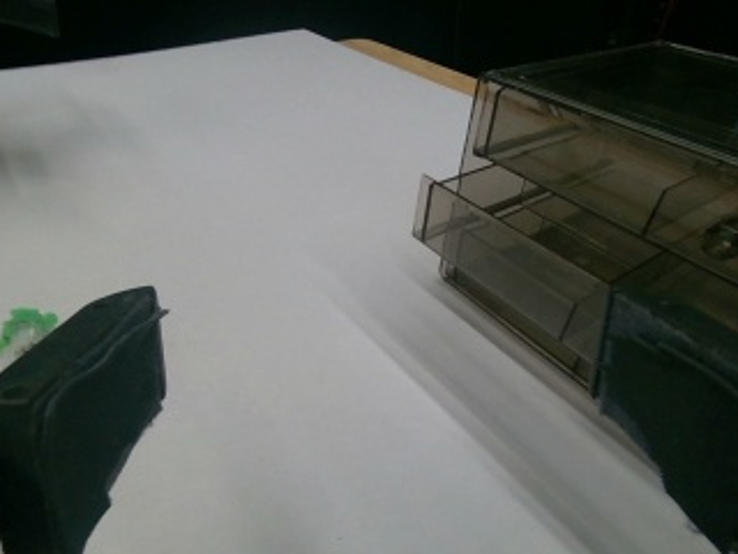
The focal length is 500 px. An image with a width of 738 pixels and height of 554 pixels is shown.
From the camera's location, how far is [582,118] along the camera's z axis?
179 mm

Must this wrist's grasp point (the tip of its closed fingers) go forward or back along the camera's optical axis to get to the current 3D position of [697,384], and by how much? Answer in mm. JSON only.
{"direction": "back", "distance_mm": 38}

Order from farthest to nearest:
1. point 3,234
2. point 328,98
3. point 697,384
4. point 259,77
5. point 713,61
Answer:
point 259,77 > point 328,98 > point 3,234 > point 713,61 > point 697,384

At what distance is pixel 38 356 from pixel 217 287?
185 millimetres

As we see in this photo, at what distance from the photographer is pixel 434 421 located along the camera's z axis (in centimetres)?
19.5

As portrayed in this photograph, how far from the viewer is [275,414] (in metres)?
0.192

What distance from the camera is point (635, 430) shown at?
87 mm

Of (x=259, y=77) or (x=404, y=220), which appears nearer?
(x=404, y=220)

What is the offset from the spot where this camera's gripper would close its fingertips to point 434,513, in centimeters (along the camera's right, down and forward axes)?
(2.0, 7.1, 5.4)

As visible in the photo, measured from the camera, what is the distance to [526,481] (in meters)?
0.178

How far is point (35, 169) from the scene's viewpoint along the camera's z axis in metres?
0.334

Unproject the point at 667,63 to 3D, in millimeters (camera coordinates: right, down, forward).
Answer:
(148, -106, 258)

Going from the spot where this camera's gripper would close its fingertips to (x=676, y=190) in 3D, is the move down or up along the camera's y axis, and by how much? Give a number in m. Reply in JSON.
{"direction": "up", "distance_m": 0.034}

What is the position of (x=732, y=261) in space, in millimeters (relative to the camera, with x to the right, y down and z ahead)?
(105, -4, 152)

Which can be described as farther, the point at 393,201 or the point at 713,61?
the point at 393,201

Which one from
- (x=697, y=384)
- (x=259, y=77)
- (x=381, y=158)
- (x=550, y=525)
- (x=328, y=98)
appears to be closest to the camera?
(x=697, y=384)

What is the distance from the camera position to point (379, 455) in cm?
18.1

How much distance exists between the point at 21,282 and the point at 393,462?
0.204 m

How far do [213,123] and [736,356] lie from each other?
41.1 cm

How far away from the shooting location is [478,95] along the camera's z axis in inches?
8.24

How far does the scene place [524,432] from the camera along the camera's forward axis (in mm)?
194

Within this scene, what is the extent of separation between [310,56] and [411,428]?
509 mm

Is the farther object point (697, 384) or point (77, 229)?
point (77, 229)

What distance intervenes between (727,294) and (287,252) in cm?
19.4

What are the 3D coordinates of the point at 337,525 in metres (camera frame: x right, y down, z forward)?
(-0.010, 0.080, 0.161)

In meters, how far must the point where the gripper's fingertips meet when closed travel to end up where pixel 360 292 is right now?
0.141

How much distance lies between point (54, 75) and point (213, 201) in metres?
0.330
